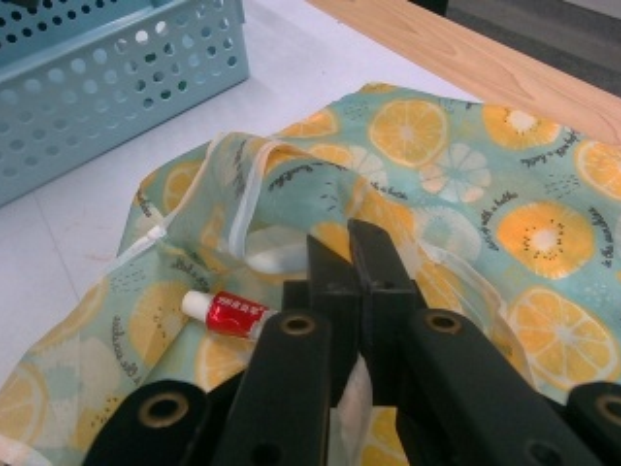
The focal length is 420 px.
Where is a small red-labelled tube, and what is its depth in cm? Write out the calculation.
Location: (233, 315)
Opposite edges: (220, 333), (233, 296)
Apparent size = √((233 - 220)² + (333 - 296)²) = 39 px
True size ≈ 1.9 cm
Distance from the camera = focal length × true size / apparent size = 420 × 1.9 / 39 = 20.5 cm
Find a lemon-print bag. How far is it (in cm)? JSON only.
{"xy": [554, 237], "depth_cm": 23.0}
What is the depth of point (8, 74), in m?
0.244
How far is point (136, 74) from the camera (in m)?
0.290
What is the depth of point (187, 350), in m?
0.218
